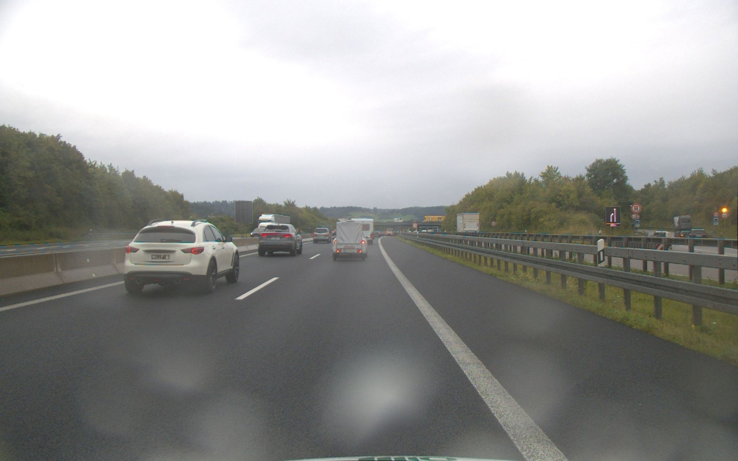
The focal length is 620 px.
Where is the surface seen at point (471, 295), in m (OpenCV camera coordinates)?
(2.26, 1.53, 14.56)

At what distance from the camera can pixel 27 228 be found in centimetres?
6663

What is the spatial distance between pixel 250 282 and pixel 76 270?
463cm

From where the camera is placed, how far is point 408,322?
10112 mm

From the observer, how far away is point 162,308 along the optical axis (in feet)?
38.7

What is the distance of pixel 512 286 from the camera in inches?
676

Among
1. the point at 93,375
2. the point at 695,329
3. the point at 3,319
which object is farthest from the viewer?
the point at 3,319

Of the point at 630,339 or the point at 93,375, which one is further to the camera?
the point at 630,339

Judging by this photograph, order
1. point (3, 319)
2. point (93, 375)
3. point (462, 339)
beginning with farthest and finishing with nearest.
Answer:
point (3, 319) → point (462, 339) → point (93, 375)

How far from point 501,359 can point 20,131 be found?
268 feet

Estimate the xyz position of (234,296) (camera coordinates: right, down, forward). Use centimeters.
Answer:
(-308, 147, 1363)

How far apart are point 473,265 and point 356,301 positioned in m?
13.9

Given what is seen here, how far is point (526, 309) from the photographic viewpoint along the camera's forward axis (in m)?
12.0

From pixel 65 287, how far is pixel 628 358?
43.8ft

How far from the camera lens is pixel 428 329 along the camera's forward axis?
31.4 ft

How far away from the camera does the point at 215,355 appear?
737 cm

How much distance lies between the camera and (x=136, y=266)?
13097 mm

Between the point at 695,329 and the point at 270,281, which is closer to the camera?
the point at 695,329

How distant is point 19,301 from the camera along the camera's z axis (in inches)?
493

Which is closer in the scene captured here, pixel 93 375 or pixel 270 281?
pixel 93 375

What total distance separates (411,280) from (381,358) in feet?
37.0

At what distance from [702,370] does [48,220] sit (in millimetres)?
77089

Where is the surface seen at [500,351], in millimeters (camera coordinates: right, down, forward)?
(1593, 1509, 7876)
